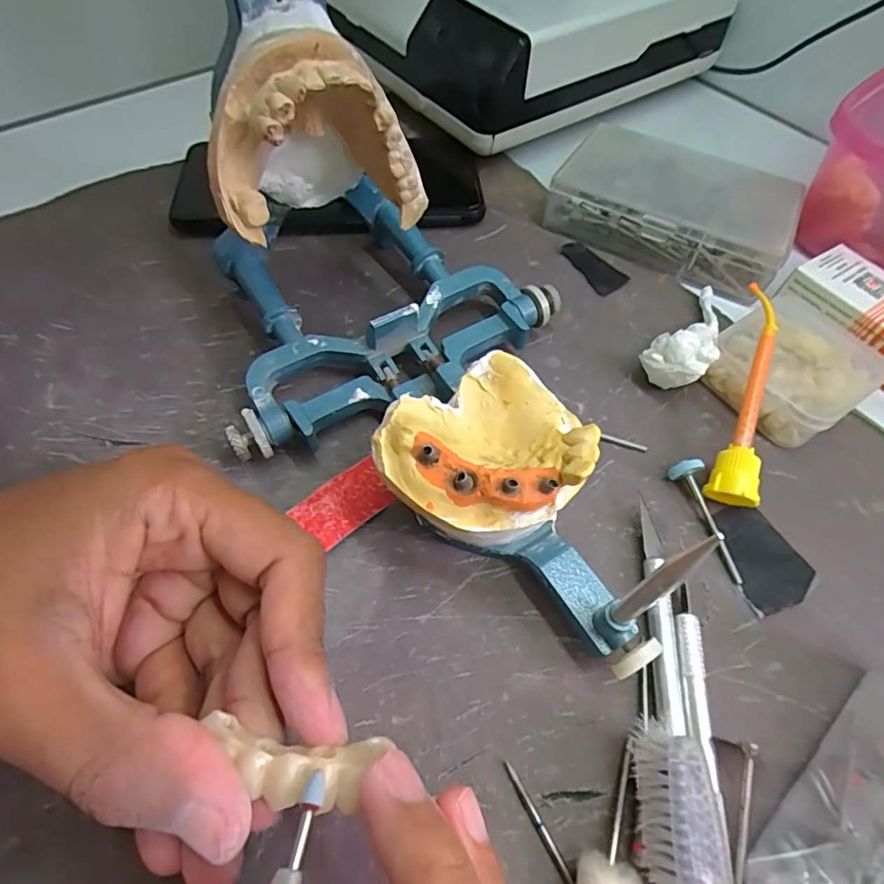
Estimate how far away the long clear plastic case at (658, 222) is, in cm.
26.9
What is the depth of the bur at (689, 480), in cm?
18.9
